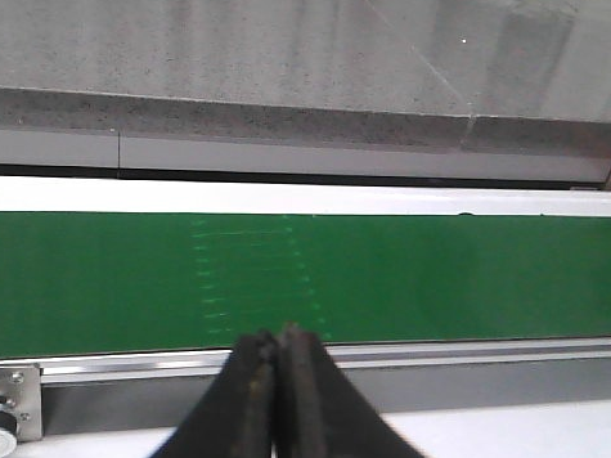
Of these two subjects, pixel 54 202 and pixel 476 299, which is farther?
pixel 54 202

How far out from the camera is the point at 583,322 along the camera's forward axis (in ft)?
1.55

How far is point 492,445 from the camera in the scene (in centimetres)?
45.8

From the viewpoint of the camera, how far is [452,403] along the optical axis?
0.48 m

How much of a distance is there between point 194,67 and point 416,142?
256mm

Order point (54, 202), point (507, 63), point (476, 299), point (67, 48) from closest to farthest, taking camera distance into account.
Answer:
point (476, 299), point (54, 202), point (67, 48), point (507, 63)

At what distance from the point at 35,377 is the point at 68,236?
12.4 cm

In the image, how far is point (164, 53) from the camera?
27.66 inches

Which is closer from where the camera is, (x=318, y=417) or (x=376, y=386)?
(x=318, y=417)

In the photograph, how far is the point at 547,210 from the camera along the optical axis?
743mm

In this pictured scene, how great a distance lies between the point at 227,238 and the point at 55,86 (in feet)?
0.82

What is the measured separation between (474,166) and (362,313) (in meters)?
0.38

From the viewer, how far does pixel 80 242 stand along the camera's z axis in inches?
17.77

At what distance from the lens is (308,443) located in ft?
0.27

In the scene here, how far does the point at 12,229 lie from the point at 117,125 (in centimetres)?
20.1

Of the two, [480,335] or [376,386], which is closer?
[480,335]

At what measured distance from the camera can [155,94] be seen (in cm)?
61.2

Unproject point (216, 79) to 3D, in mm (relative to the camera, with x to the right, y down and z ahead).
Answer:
(-95, -160, 669)

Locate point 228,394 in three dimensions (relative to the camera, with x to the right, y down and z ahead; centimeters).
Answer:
(-1.1, 2.5, 9.3)

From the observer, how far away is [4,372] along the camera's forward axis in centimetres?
35.6

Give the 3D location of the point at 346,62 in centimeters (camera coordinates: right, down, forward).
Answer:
(5.0, -20.3, 77.4)

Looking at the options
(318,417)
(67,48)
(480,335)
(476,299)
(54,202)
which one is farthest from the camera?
(67,48)

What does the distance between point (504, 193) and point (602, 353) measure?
31.4 centimetres
